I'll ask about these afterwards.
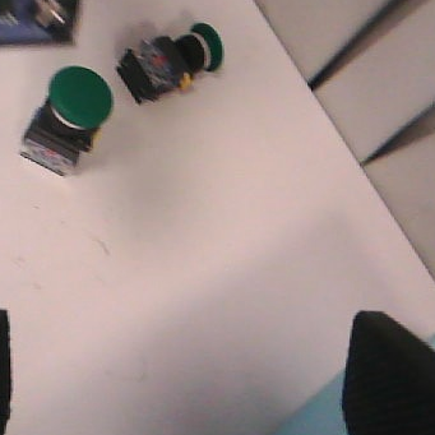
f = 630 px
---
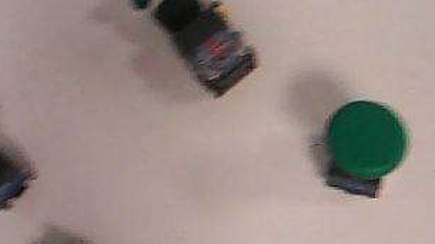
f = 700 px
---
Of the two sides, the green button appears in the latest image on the right.
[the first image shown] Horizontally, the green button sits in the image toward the left.
